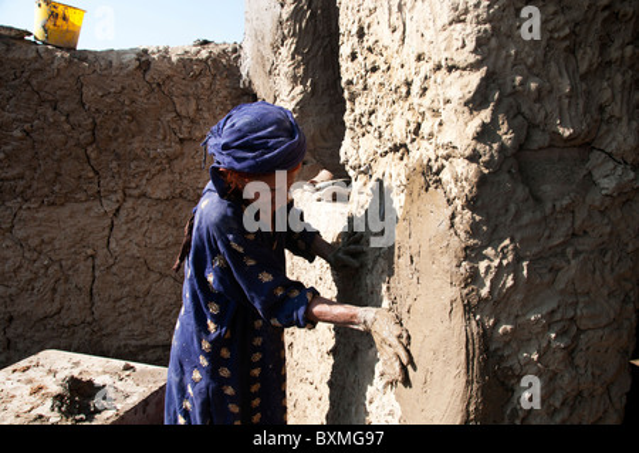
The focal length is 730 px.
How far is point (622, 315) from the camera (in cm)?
175.5
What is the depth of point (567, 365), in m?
1.714
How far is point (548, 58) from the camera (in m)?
1.646
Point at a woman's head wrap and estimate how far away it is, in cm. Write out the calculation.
Position in the image: (256, 139)
Edges: (202, 144), (304, 138)
Span in the image = sqrt((304 - 202)^2 + (144 - 138)^2) = 102 px
Actual span ≈ 26.3 cm
Distance from the camera = focal length * actual span / span in the image = 730 * 26.3 / 102 = 188.2 cm
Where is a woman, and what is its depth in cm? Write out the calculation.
Position in the image: (250, 284)
Edges: (242, 421), (264, 102)
Span in the image = sqrt((264 - 242)^2 + (421 - 102)^2) = 320 px
Actual span ≈ 87.3 cm
Distance from the camera = focal length * actual span / span in the image = 730 * 87.3 / 320 = 199.2 cm
